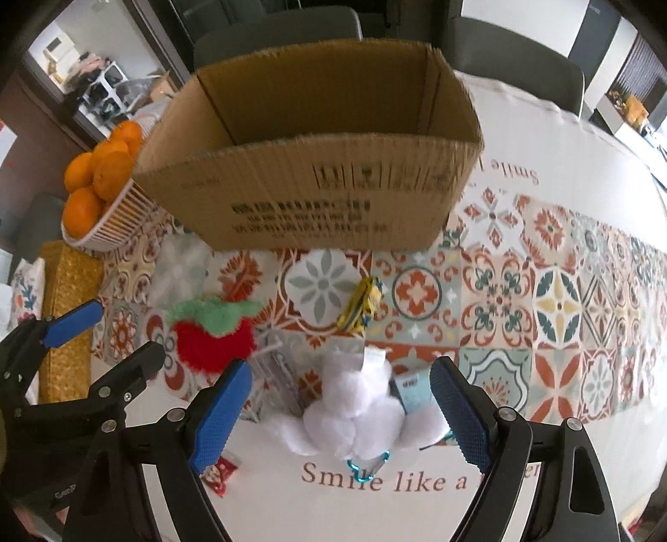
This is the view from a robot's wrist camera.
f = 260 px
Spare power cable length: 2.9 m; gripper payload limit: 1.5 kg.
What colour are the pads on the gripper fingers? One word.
Blue
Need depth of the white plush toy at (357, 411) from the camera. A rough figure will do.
~0.17 meters
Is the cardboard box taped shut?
No, its top is open.
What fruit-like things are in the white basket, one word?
Oranges
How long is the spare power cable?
The spare power cable is 2.9 m long.
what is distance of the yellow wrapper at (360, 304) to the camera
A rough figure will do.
~0.23 meters
